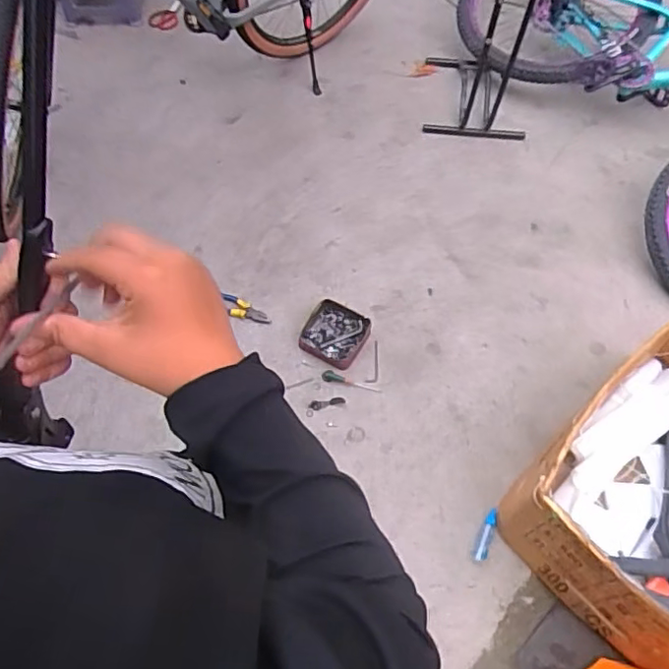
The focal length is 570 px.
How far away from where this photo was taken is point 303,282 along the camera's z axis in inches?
62.64

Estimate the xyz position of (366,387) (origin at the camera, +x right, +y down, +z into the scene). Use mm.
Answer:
(81, 134, 1456)

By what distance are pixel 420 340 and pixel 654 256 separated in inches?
28.54

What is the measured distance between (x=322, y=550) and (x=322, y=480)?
3.9 cm

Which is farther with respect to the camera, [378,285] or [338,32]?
[338,32]

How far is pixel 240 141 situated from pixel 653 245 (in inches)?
50.31

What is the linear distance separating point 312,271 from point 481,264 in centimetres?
49.0

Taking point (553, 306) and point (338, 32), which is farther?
point (338, 32)

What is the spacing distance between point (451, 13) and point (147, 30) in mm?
1136

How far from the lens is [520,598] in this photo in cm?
124.5

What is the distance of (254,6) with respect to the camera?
5.480 feet

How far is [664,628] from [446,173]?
4.400 ft

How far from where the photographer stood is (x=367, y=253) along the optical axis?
165.1cm

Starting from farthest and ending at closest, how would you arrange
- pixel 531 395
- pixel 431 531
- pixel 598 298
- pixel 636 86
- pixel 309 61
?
pixel 309 61 → pixel 636 86 → pixel 598 298 → pixel 531 395 → pixel 431 531

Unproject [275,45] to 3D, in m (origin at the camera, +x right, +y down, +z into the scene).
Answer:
(-0.197, -0.971, 1.927)

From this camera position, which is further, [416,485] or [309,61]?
[309,61]

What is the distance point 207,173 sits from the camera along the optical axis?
179.8cm

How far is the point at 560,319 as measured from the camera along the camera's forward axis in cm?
156.6

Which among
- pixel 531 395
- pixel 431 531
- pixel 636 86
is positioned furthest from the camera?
pixel 636 86

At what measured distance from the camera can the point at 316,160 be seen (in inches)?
71.14

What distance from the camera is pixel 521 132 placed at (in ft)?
6.19

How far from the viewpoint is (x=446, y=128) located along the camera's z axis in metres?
1.90

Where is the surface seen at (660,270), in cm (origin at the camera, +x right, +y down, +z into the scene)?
(91.0, -18.0, 159.8)
